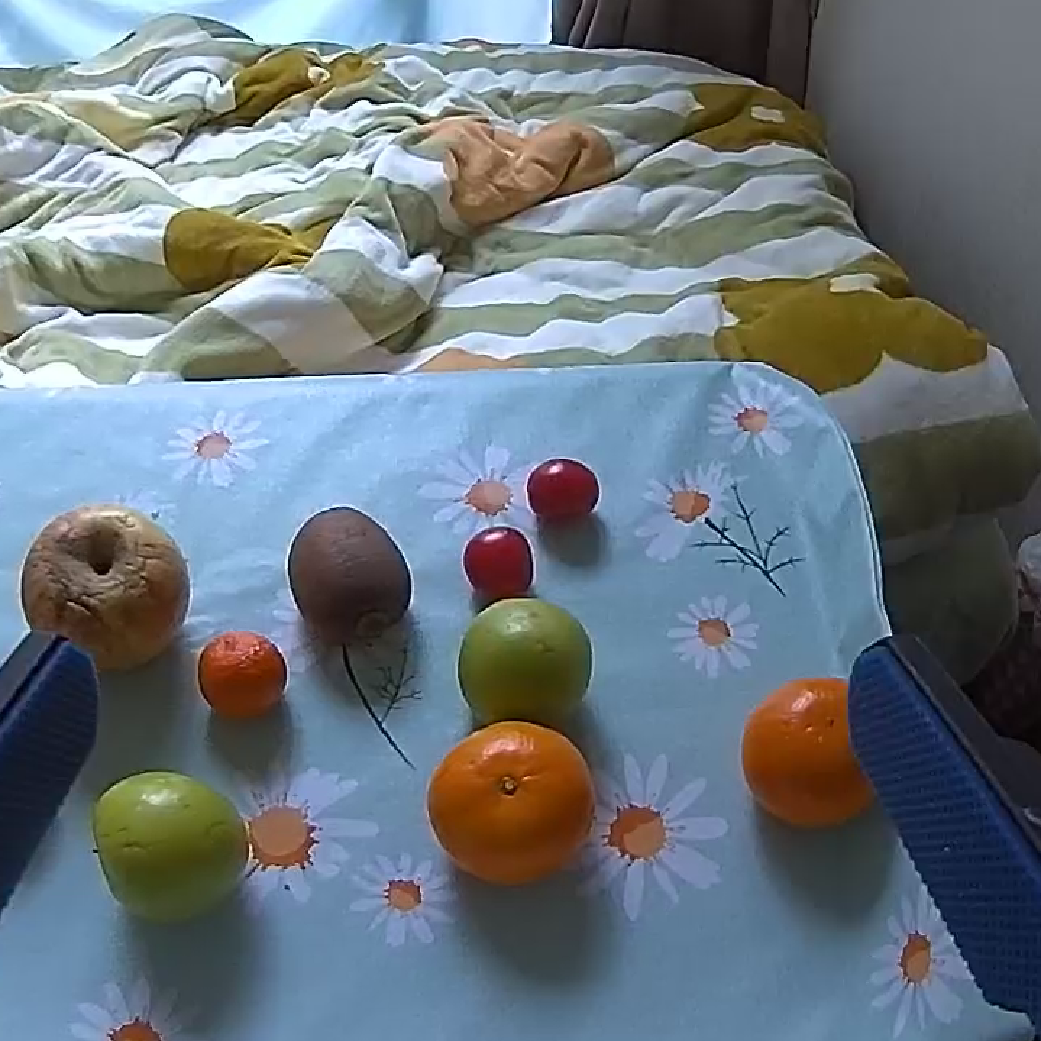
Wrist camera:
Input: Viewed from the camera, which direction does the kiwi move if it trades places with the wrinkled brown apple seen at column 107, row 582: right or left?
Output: Left.
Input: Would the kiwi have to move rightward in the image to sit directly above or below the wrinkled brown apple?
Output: No.
